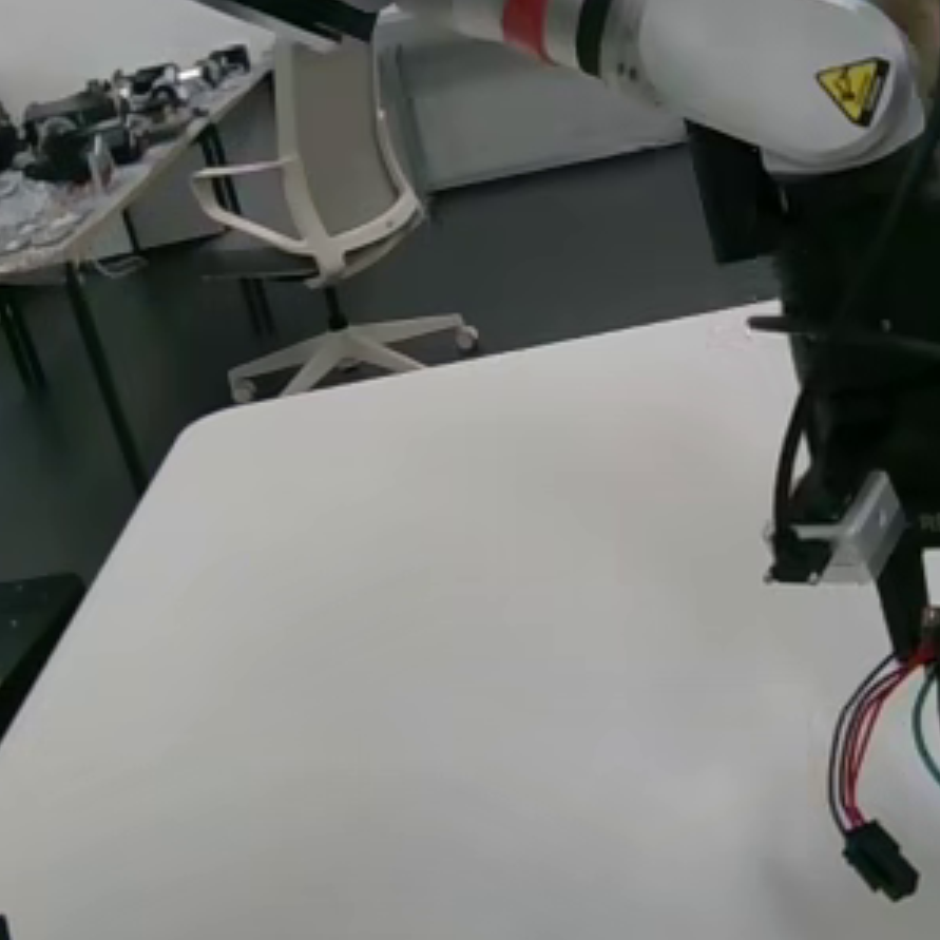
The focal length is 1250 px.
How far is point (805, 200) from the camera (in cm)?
50.1
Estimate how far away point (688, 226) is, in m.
4.181
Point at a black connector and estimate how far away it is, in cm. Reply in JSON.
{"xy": [871, 852], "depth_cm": 49.9}
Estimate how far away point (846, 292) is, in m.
0.489
